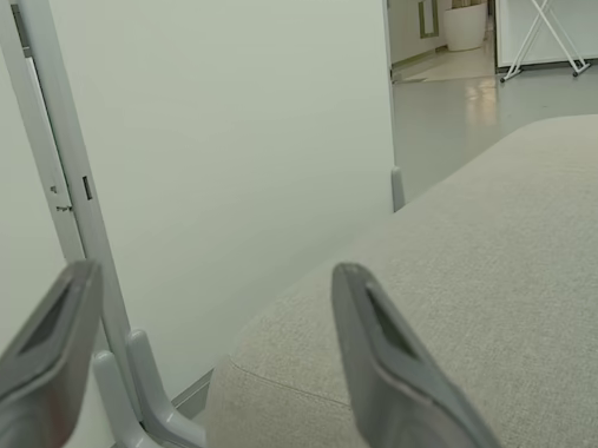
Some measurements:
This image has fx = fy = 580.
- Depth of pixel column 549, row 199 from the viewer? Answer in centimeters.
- I'd say 81.4 cm.
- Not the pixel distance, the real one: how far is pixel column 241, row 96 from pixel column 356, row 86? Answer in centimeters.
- Roughly 40.4 cm.
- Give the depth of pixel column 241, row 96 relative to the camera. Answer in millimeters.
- Estimated at 1052 mm.
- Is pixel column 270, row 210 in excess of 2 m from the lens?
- Nope.
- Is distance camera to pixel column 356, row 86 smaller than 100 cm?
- Nope.
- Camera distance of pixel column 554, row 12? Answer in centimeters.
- I'd say 359.7 cm.
